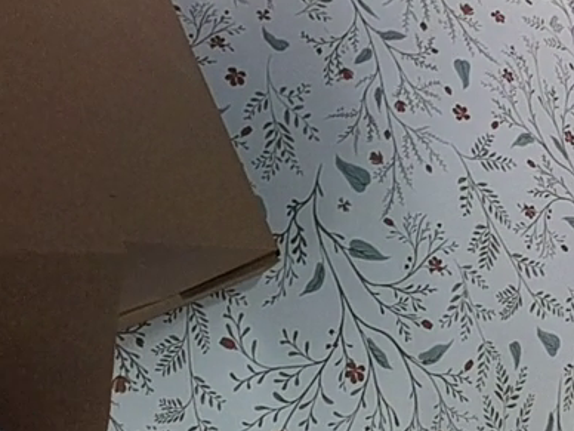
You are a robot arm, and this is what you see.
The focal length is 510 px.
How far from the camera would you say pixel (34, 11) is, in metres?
approx. 0.118m
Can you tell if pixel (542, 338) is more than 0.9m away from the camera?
no
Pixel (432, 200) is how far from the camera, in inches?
approx. 15.7in
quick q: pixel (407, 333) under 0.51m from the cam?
yes
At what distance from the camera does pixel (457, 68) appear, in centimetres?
approx. 44.0cm
